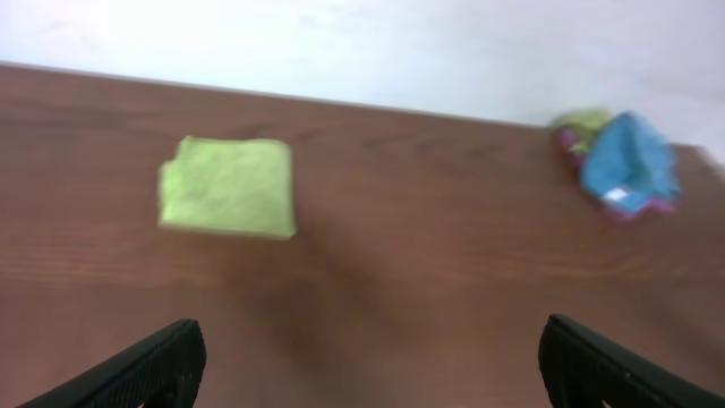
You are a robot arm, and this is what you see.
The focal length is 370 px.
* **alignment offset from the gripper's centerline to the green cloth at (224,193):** 16.9 cm left, 10.9 cm down.
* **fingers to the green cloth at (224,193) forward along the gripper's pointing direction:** 33.1 cm.
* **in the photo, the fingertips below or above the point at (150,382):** Above.
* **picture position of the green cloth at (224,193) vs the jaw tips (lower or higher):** Higher.
